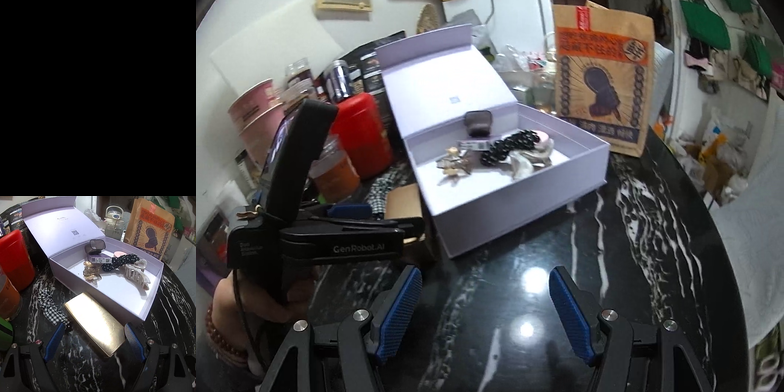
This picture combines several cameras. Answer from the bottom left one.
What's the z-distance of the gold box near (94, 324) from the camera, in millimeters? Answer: 120 mm.
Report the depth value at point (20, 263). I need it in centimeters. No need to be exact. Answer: 15 cm.
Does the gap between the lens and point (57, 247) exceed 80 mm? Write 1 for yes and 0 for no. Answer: 1
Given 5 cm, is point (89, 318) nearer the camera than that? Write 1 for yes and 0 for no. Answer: 0
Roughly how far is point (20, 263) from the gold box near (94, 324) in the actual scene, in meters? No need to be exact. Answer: 0.21 m.
